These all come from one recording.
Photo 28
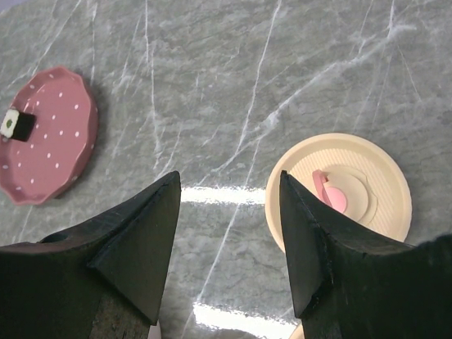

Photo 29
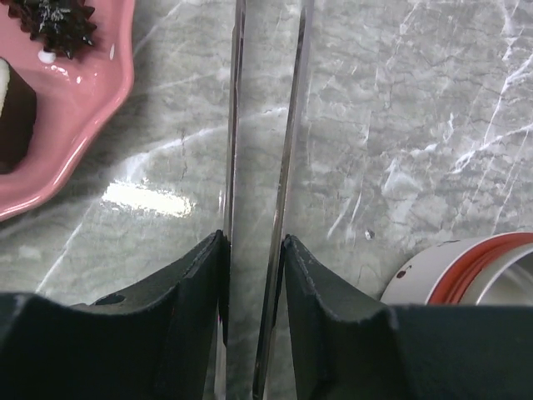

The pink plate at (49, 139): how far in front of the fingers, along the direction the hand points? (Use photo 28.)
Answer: 204 mm
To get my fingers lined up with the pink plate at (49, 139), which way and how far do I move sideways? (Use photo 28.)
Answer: left: 262 mm
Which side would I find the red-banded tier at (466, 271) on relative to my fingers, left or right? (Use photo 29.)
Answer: right
